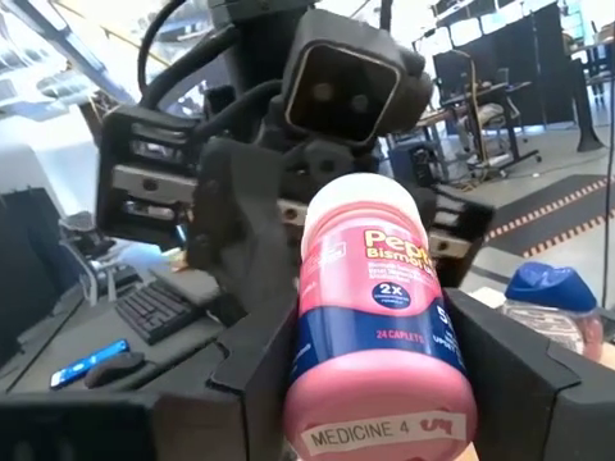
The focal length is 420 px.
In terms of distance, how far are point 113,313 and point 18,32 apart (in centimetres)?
476.2

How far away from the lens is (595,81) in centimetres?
436.3

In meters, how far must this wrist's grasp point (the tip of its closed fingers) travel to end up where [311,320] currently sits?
0.026

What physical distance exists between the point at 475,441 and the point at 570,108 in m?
5.506

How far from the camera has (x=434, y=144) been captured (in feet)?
17.482

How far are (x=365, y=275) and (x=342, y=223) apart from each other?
22mm

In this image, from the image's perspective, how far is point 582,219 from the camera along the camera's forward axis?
289.2cm

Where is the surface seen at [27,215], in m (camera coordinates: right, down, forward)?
(-2.961, -0.156, 4.575)

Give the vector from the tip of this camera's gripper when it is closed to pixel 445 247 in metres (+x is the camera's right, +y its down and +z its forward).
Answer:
(0.059, -0.010, 0.119)

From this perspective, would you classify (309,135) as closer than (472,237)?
Yes

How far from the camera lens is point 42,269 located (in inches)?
177.78

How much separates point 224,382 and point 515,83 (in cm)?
565.0

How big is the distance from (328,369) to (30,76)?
5.820m

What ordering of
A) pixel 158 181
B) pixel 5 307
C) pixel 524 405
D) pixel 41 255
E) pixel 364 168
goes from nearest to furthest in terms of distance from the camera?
pixel 524 405 < pixel 158 181 < pixel 364 168 < pixel 5 307 < pixel 41 255

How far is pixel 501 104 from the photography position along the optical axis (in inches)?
197.12

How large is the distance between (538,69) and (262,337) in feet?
18.352

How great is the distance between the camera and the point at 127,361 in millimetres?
857

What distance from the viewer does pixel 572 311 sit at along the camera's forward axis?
310 mm

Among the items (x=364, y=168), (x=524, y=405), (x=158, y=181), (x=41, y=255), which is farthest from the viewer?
(x=41, y=255)

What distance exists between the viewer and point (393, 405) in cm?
7.3

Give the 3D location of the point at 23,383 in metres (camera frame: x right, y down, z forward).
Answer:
(-2.109, 1.143, 3.202)

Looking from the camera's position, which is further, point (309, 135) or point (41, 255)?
point (41, 255)

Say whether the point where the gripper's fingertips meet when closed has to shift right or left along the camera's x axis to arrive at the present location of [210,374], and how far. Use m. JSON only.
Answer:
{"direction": "left", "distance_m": 0.032}

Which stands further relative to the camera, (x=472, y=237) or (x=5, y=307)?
(x=5, y=307)

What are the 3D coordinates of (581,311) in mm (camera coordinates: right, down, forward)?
(215, 64, 309)

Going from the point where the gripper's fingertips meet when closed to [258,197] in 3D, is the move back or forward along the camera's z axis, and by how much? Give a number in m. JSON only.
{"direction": "forward", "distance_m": 0.065}

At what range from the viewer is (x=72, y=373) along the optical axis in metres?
0.917
